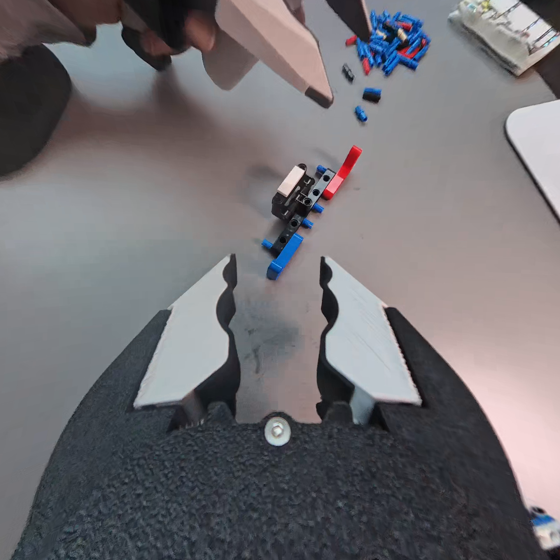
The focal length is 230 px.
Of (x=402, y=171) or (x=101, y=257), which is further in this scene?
(x=402, y=171)

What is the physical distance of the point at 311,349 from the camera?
0.16 m

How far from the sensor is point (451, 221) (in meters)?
0.20

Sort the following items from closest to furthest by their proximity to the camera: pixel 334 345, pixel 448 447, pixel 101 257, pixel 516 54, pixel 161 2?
1. pixel 448 447
2. pixel 334 345
3. pixel 161 2
4. pixel 101 257
5. pixel 516 54

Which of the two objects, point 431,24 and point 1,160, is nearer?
point 1,160

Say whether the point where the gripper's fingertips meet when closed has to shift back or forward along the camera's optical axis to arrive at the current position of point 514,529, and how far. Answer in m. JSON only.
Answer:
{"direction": "back", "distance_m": 0.111}

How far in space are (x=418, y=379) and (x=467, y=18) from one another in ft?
1.28

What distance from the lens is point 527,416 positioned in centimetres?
16.6

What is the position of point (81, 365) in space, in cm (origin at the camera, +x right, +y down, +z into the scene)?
(-12.3, 5.3, 14.5)

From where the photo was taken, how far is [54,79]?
0.18 m

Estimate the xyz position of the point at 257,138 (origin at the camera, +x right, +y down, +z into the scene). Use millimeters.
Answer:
(-19, -119, 199)

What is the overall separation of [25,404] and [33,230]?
11.1cm

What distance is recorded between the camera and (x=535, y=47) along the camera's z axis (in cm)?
24.3

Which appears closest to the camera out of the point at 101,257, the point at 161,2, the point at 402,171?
the point at 161,2

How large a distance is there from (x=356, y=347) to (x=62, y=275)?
189mm

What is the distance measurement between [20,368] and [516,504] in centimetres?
22.3

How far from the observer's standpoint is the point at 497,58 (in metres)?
0.25

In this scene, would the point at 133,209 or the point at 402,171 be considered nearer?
the point at 133,209

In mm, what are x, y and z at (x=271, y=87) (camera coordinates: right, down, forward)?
(-8, -175, 213)

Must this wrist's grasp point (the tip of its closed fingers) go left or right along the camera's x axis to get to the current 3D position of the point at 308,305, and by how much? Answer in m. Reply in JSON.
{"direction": "right", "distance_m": 0.020}

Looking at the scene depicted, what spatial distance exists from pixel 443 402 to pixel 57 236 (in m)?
0.23

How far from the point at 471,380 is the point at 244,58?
24.8cm

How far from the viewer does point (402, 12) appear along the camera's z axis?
0.26 metres

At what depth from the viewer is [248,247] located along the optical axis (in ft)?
0.57

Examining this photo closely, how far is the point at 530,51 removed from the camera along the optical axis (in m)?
0.24

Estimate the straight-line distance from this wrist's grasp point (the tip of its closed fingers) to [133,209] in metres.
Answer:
0.12

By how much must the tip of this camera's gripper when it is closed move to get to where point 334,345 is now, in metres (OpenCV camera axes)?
(0.018, 0.036, -0.076)
